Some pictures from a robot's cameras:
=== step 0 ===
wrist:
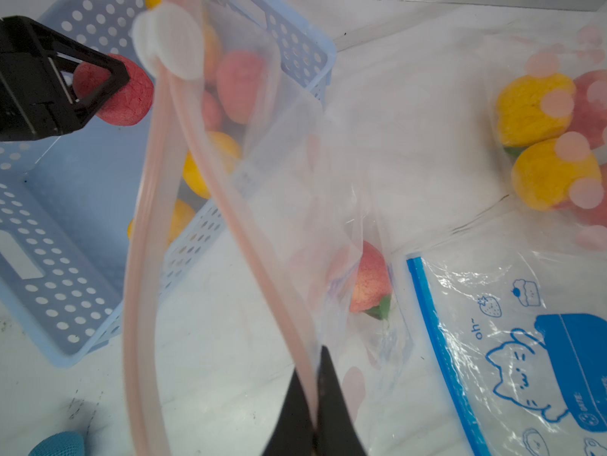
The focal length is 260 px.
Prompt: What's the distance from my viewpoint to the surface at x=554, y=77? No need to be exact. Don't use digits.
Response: Two hundred seventeen millimetres.

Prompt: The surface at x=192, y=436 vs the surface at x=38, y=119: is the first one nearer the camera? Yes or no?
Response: No.

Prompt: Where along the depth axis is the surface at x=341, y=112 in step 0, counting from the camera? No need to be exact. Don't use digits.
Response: Two hundred ninety-six millimetres.

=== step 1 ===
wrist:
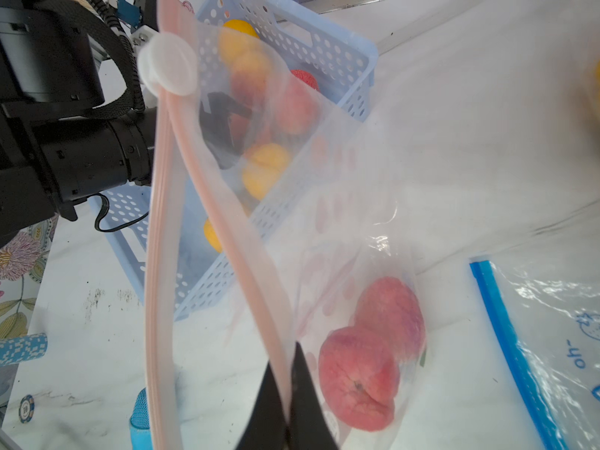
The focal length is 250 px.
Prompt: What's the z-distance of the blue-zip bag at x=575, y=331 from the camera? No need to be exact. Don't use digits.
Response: Two hundred twenty-three millimetres.

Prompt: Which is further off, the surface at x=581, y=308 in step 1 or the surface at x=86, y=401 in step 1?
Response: The surface at x=86, y=401 in step 1.

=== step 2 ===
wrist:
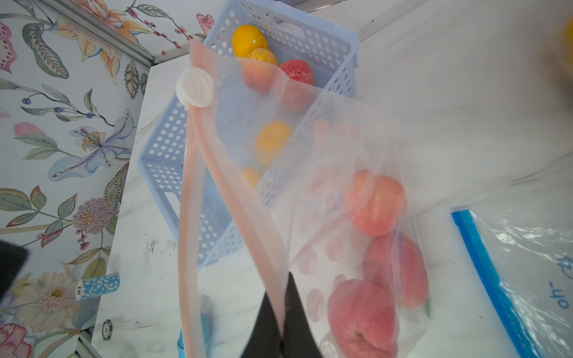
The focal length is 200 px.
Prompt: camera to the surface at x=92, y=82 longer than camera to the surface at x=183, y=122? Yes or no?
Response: Yes.

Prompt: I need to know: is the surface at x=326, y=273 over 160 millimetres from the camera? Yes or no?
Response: Yes.

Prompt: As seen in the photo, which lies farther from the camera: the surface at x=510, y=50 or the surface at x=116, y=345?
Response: The surface at x=116, y=345.

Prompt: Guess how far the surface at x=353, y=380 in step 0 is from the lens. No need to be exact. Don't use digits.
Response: Two hundred sixty-two millimetres.

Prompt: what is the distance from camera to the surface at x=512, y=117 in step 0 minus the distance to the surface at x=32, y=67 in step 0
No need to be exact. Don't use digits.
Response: Seventy-eight millimetres.

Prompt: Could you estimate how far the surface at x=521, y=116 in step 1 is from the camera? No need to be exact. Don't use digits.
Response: Two hundred fifty-seven millimetres.

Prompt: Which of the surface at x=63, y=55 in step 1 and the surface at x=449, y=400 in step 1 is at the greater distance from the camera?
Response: The surface at x=449, y=400 in step 1.

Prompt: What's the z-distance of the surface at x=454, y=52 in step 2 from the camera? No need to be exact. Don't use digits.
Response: Two hundred forty-two millimetres.

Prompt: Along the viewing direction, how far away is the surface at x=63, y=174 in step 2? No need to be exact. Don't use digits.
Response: Four hundred ninety-three millimetres.

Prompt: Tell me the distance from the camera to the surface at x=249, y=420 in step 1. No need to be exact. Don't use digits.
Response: Sixty-four millimetres.

